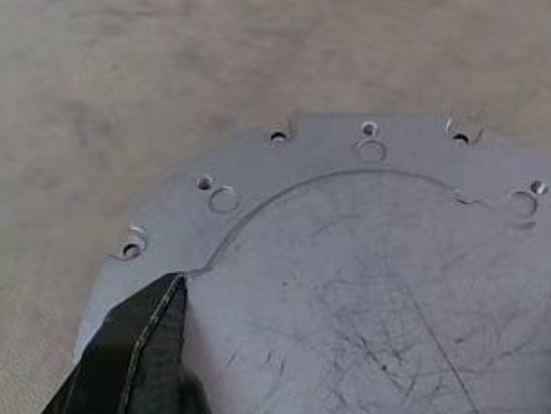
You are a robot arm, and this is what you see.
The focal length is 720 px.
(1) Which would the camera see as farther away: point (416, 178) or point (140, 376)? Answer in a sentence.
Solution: That's point (416, 178).
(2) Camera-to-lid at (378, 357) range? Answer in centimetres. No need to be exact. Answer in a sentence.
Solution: I'd estimate 10 cm.
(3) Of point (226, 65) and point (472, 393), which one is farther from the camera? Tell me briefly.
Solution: Point (226, 65), by depth.
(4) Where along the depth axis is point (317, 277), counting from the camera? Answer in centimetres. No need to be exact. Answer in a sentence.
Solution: It's 10 cm away.
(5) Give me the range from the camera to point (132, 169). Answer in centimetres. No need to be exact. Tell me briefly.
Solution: About 15 cm from the camera.
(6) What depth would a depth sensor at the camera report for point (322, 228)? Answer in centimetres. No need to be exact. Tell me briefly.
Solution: About 11 cm.
